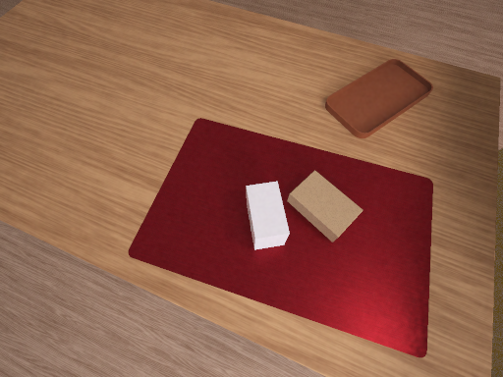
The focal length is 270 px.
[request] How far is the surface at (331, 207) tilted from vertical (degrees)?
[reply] Roughly 90 degrees.
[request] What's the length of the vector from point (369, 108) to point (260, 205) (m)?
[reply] Roughly 0.333 m.
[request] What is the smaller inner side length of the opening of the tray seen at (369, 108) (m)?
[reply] Roughly 0.107 m.
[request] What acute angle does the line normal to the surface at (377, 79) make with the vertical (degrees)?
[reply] Roughly 1 degree.
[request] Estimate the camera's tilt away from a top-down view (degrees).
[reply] Roughly 25 degrees.
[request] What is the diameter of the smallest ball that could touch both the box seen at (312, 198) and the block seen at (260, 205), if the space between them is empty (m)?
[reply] Roughly 0.021 m.
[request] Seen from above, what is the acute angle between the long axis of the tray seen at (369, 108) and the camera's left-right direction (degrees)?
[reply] Roughly 36 degrees.
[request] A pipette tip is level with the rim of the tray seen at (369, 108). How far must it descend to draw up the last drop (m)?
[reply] Roughly 0.011 m.
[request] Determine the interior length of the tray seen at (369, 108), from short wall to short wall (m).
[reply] Roughly 0.209 m.
